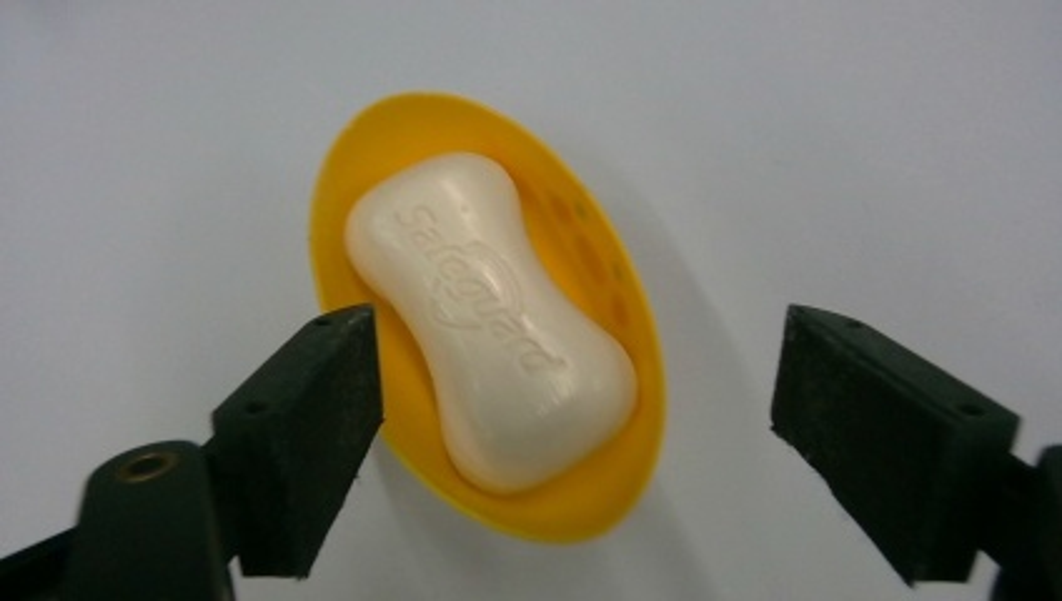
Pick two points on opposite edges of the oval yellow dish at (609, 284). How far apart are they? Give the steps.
Physical span: about 12.4 cm
Edges: (384, 98), (598, 535)
Span in pixels = sqrt((598 - 384)^2 + (535 - 98)^2) = 487 px
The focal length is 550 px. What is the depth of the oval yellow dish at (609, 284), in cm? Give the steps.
Depth = focal length * physical span / span in pixels = 550 * 12.4 / 487 = 14.0 cm
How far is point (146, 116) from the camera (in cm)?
21.8
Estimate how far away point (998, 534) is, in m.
0.06
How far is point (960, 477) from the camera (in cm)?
6.4
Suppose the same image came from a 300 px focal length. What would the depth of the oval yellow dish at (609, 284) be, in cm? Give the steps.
Depth = focal length * physical span / span in pixels = 300 * 12.4 / 487 = 7.6 cm
